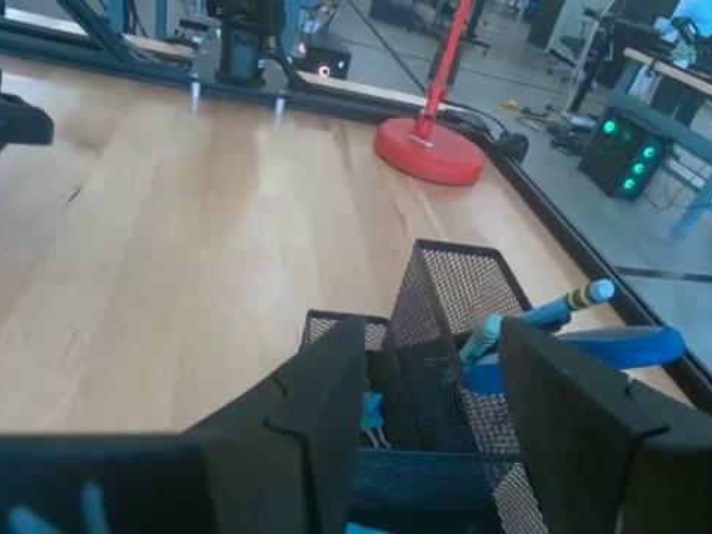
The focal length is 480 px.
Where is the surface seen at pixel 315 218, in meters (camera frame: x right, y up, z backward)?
(-0.038, 0.045, -0.458)

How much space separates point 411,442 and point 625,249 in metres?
2.831

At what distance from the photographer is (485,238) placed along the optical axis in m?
0.508

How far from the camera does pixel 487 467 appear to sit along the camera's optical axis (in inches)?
9.10

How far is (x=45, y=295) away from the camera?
0.309 meters

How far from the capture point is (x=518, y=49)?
463.6 centimetres

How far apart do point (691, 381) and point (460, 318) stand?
0.235m

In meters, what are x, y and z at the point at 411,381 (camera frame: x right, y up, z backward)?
(0.031, -0.062, -0.262)

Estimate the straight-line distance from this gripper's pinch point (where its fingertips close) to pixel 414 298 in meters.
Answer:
0.159

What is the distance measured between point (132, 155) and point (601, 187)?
354.4 centimetres

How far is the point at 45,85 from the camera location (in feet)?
1.783

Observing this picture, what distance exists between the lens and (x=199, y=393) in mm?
278

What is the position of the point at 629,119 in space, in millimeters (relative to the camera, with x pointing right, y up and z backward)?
(1871, 1010, -3156)

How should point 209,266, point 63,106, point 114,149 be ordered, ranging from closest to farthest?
point 209,266 < point 114,149 < point 63,106

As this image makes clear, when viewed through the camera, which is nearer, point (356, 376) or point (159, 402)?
point (356, 376)

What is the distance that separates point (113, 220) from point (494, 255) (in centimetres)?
29.1

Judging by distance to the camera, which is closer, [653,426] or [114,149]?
[653,426]

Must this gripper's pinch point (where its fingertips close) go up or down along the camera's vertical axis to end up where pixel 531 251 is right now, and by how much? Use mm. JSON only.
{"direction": "up", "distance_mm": 35}

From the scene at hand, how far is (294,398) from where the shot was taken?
68mm

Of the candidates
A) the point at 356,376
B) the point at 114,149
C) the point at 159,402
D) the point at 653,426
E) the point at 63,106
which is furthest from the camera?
the point at 63,106

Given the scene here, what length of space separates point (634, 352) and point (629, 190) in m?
3.657

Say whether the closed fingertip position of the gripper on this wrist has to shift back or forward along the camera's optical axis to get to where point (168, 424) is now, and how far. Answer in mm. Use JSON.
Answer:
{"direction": "forward", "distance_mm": 151}

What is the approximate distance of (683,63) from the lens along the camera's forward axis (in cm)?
301.3

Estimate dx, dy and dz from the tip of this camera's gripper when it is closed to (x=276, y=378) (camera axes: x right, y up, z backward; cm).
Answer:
(-3.0, 0.1, 3.4)

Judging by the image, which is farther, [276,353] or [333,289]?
[333,289]

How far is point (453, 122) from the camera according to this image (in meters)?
0.737

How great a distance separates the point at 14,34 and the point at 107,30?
0.104m
